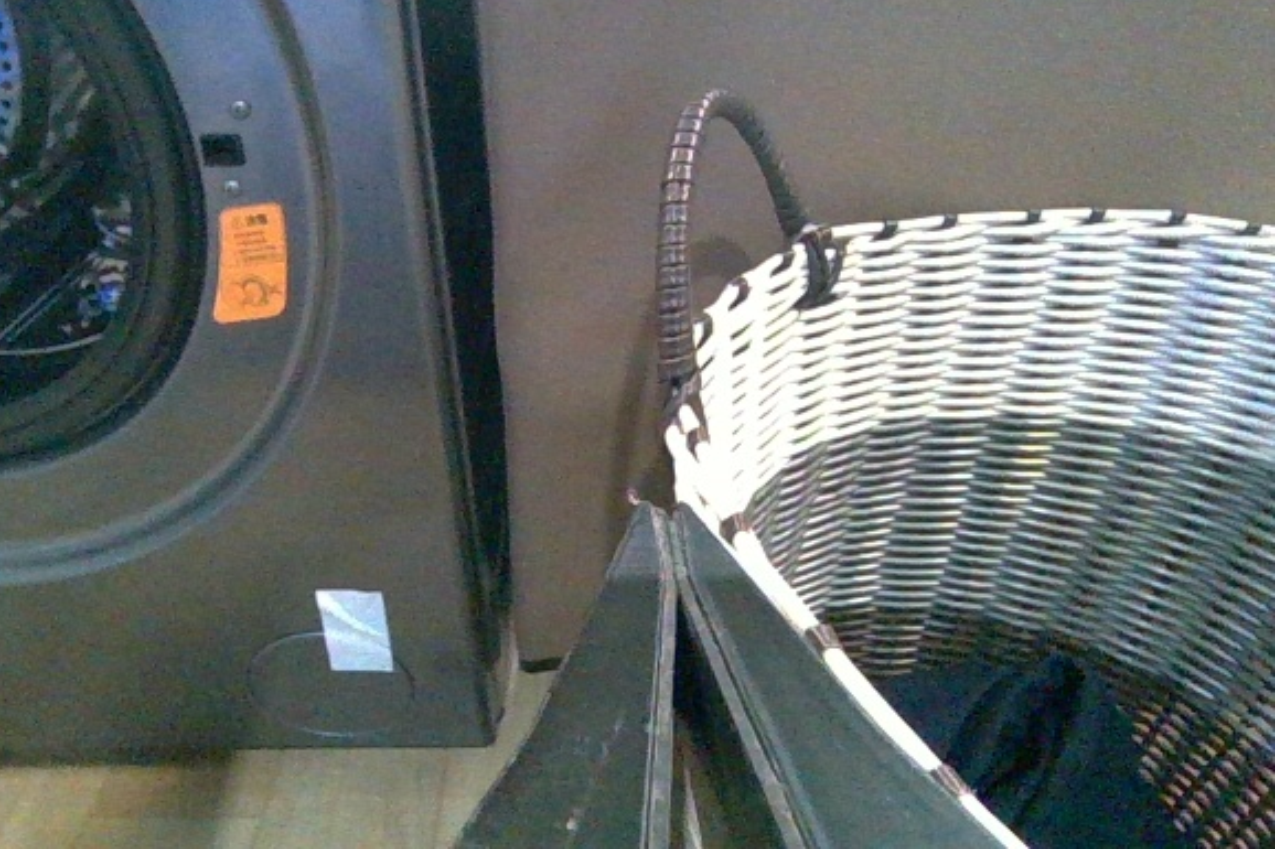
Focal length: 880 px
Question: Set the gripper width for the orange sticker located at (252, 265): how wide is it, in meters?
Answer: around 0.03 m

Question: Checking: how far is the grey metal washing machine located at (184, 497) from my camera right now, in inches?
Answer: around 20 in

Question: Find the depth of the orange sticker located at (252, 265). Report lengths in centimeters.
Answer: around 43 cm

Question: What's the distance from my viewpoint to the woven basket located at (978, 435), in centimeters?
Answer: around 47 cm

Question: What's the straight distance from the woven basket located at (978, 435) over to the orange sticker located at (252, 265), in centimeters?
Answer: around 39 cm

